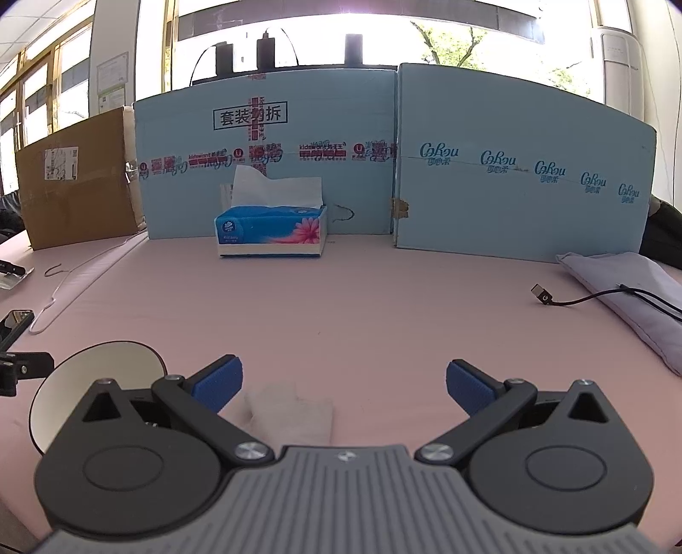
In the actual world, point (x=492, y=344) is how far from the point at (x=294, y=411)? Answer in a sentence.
A straight line from point (x=492, y=344) to the point at (x=294, y=411) would be 19.0 cm long.
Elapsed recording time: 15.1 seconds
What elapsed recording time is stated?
15.1 seconds
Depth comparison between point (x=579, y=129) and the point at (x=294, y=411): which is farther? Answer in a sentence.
Comparing point (x=579, y=129) with the point at (x=294, y=411), the object at greater depth is point (x=579, y=129).
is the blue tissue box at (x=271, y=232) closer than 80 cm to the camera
Yes.
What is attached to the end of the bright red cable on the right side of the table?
The cable is black; it ends in a connector.
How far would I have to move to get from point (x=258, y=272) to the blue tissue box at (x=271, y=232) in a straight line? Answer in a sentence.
The straight-line distance between point (x=258, y=272) and the blue tissue box at (x=271, y=232) is 5.9 cm.
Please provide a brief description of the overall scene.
A gripper with two dark fingers and blue pads faces a pale pink tabletop holding a tissue pack, a white dish with a dark rim, and a black cable resting partly on a pale cushion-like item. Light blue panels with printed lettering stand at the back of the table beside a brown cardboard box. Bright windows are visible behind them.
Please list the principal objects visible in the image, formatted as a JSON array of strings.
["robot gripper", "tissue pack", "white dish with a dark rim", "light blue panels", "brown cardboard box", "black cable", "pale cushion-like item", "crumpled tissue or cloth", "windows"]
